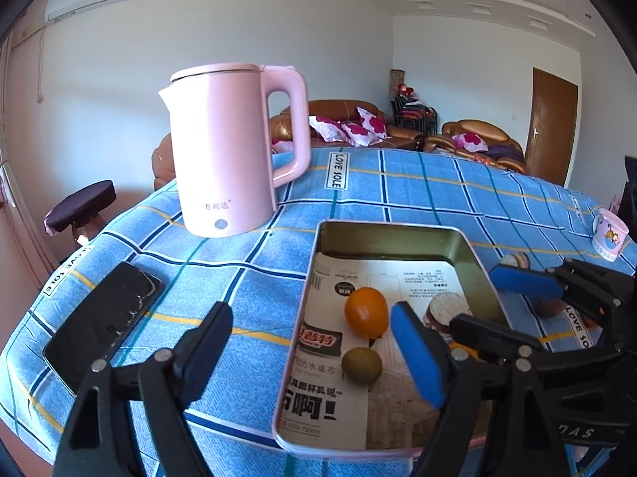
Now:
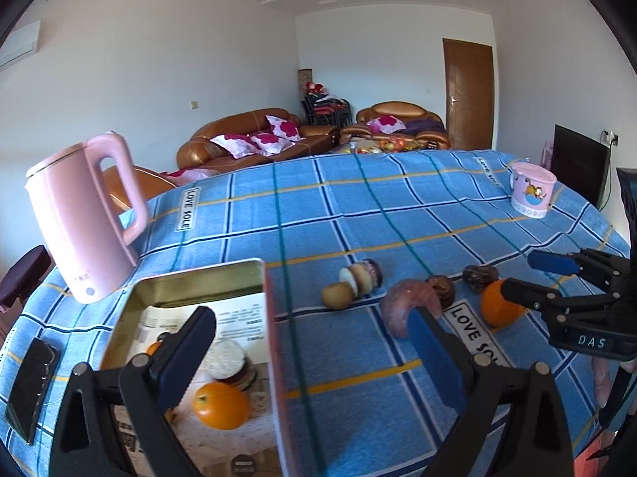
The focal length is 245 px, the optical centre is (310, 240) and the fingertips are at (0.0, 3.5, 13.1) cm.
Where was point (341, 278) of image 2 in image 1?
[506, 262]
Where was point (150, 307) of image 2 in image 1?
[320, 253]
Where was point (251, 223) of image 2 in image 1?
[407, 200]
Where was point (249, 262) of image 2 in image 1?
[446, 230]
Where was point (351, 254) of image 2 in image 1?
[497, 248]
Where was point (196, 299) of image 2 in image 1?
[375, 255]
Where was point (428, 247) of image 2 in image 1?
[545, 258]
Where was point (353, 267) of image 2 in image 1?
[515, 255]
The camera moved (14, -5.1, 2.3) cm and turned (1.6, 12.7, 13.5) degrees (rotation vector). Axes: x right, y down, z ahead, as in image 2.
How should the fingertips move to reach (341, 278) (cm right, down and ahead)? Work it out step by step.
In image 1: (506, 262)
Lens distortion: too large to triangulate
Estimated depth ≈ 23.7 cm
Right of the camera = (x − centre x) × depth / focal length = (341 − 310) × 23.7 / 245 = 3.0 cm
Down from the camera = (y − centre y) × depth / focal length = (278 − 240) × 23.7 / 245 = 3.7 cm
From the fingertips = (right, down, depth) − fingertips = (3.0, 3.7, 23.7) − (0.0, 3.5, 13.1) = (3.0, 0.2, 10.6) cm
Is that point where the fingertips would close? no
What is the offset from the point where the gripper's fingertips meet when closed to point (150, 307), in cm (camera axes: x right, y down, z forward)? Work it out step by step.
In image 1: (320, 253)
Lens distortion: too large to triangulate
Estimated depth ≈ 22.7 cm
Right of the camera ≈ -18.1 cm
Down from the camera ≈ 7.6 cm
From the fingertips = (right, down, depth) − fingertips = (-18.1, 7.6, 22.7) − (0.0, 3.5, 13.1) = (-18.1, 4.1, 9.6) cm
Is that point where the fingertips would close? no
